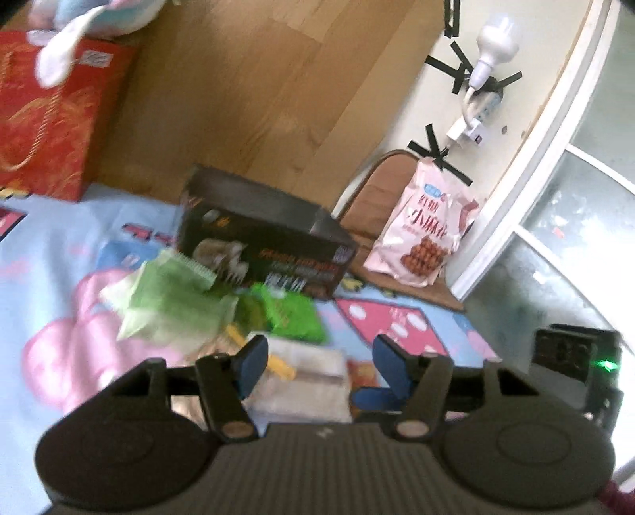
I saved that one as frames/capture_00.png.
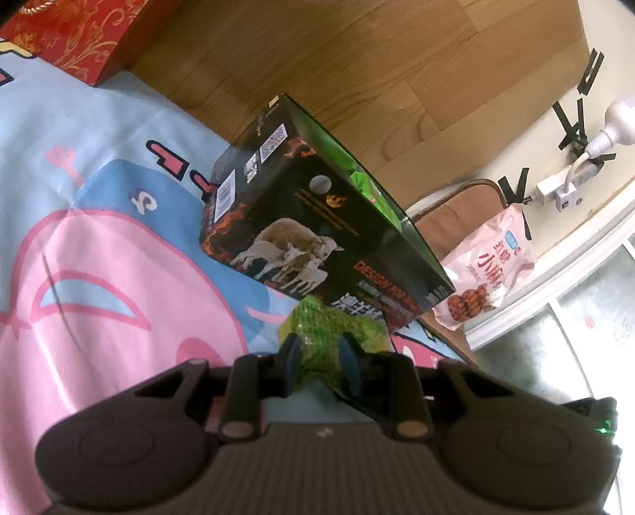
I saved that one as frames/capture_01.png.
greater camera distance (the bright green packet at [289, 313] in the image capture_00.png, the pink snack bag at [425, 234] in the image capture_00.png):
pink snack bag
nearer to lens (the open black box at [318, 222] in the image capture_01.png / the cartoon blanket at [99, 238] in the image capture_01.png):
cartoon blanket
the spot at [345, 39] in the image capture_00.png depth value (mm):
332
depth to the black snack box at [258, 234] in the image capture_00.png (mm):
273
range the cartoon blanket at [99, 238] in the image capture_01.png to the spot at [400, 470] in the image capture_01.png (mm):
137
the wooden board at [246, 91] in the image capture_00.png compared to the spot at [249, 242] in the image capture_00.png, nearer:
spot at [249, 242] in the image capture_00.png
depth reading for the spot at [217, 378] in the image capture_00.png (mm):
81
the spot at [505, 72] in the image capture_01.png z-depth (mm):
257
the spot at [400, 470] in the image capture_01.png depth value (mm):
46
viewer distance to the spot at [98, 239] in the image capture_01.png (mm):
101
